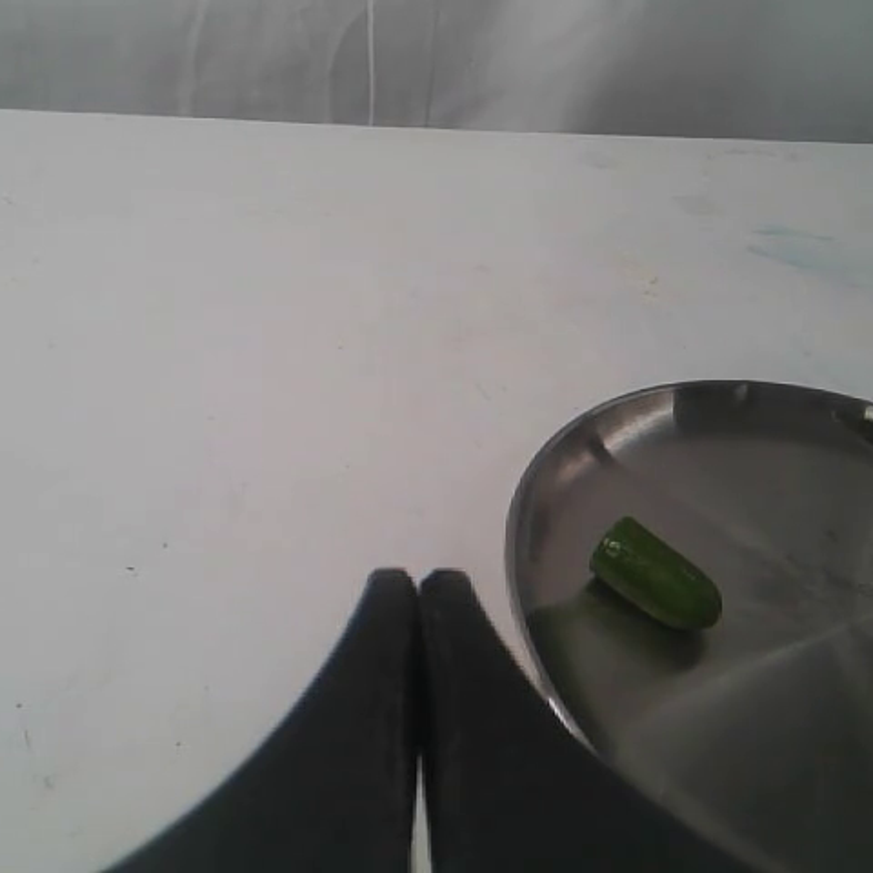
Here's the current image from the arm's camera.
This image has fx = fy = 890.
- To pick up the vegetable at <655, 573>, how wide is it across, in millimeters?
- around 24 mm
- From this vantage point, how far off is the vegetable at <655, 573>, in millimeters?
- around 313 mm
